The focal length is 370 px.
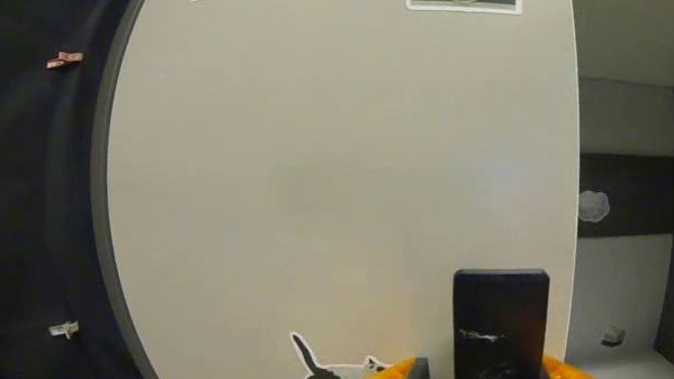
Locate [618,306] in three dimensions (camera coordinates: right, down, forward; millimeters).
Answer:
(363, 190, 351)

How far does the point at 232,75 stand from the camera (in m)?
0.16

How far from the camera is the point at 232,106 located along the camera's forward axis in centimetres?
16.0

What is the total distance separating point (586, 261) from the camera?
367mm

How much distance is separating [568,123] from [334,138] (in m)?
0.09

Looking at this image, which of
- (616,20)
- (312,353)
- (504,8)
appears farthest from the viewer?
(616,20)

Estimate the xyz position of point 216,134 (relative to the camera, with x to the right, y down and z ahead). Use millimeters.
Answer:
(-59, -28, 163)

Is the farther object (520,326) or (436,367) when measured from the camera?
(436,367)

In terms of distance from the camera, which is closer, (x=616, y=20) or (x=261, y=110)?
(x=261, y=110)

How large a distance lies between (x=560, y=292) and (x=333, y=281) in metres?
0.09

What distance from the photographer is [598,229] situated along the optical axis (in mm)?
357

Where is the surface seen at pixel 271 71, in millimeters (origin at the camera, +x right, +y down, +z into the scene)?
(-32, -58, 153)

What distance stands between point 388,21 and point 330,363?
172 mm

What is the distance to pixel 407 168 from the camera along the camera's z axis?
13.4 cm

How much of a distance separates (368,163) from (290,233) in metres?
0.05

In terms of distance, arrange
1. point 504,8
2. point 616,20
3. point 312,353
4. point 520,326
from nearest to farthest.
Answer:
point 520,326
point 504,8
point 312,353
point 616,20

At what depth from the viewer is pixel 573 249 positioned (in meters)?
0.11

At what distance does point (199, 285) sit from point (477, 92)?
0.17 meters

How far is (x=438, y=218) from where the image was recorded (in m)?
0.13

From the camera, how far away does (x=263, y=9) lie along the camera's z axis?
15.5 centimetres

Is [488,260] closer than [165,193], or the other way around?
[488,260]

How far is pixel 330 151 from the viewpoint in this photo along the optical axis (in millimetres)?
144

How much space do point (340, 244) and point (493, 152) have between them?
7.3 centimetres
